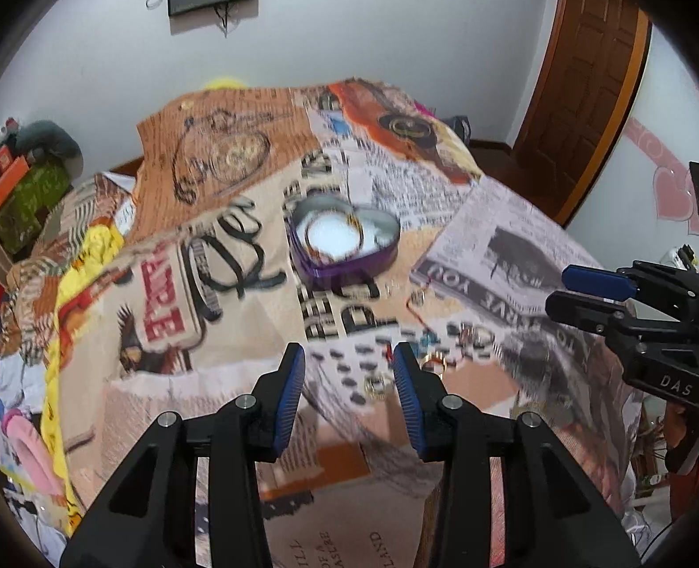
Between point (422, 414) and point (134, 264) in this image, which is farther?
point (134, 264)

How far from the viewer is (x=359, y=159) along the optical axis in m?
0.402

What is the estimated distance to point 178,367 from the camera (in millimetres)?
180

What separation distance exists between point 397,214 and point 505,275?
0.453ft

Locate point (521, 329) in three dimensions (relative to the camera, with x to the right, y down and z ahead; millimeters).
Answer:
(150, 39, 200)

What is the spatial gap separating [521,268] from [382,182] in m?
0.196

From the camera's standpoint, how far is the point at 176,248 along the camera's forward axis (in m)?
0.241

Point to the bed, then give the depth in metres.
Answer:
(504, 245), 0.271 metres

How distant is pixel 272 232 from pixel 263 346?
0.410ft

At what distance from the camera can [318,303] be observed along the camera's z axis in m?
0.213

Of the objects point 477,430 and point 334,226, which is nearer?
point 477,430

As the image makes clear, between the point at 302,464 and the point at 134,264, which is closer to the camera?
the point at 302,464

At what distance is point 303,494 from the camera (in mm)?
117

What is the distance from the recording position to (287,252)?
25.5cm

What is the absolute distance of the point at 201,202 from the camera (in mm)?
428

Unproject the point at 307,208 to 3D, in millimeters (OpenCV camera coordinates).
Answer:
(-40, -73, 253)

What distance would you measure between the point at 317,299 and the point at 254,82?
136.2cm

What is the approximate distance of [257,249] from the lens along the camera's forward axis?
262 mm

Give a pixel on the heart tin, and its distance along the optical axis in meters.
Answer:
(345, 249), 0.231 meters
